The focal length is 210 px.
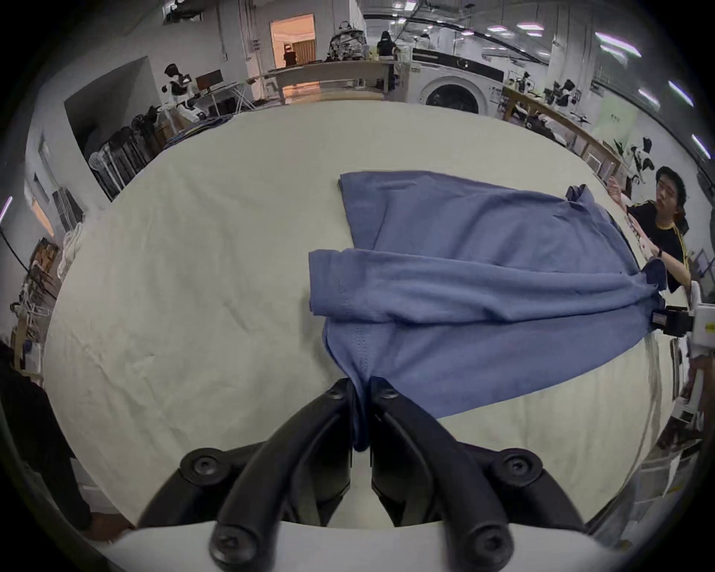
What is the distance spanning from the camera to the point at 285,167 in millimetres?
293

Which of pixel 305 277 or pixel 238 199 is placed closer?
pixel 305 277

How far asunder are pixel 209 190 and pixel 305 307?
282 millimetres

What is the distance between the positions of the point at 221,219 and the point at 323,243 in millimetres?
151

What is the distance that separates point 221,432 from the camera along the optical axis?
124 mm

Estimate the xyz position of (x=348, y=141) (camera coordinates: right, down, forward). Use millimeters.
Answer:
(-19, -278, 345)

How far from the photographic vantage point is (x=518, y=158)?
365 millimetres

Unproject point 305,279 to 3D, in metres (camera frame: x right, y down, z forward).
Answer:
(-0.048, -0.006, 0.189)

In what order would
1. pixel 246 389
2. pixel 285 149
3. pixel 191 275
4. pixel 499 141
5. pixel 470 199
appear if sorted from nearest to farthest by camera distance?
pixel 246 389
pixel 191 275
pixel 470 199
pixel 285 149
pixel 499 141

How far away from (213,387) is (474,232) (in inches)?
12.17

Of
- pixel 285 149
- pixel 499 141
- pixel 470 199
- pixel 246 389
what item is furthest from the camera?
pixel 499 141

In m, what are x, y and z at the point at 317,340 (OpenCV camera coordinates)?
(-0.033, 0.044, 0.167)

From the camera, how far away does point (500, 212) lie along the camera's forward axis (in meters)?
0.24

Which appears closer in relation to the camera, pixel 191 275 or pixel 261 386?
pixel 261 386

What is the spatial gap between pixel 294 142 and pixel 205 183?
7.57 inches

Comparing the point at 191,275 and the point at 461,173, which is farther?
the point at 461,173

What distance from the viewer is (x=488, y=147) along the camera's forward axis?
1.230 ft

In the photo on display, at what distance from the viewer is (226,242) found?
0.21 meters

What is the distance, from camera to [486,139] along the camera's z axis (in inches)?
16.25

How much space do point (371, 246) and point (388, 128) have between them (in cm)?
37.5

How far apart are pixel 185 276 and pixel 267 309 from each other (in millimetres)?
121

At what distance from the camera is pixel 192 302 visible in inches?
6.84

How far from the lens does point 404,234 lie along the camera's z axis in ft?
0.69
